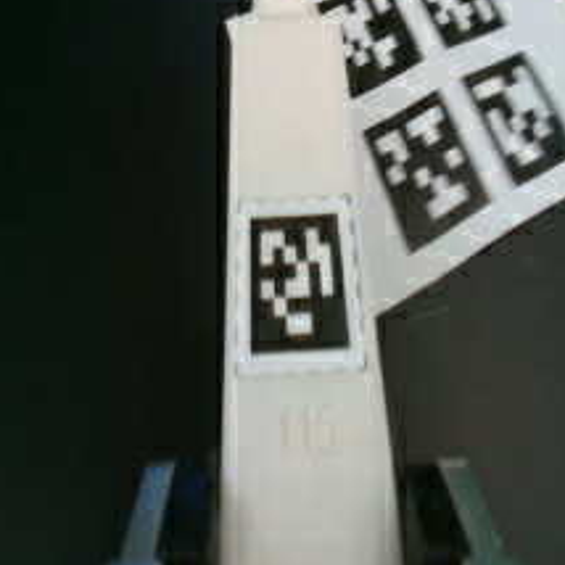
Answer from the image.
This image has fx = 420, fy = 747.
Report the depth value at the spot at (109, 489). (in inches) 6 in
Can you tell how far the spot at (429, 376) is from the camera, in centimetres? 18 cm
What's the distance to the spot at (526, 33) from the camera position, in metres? 0.25 m
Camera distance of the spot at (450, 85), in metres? 0.23 m
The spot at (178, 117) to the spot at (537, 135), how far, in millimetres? 193 mm
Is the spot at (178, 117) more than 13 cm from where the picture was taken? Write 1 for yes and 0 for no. 1
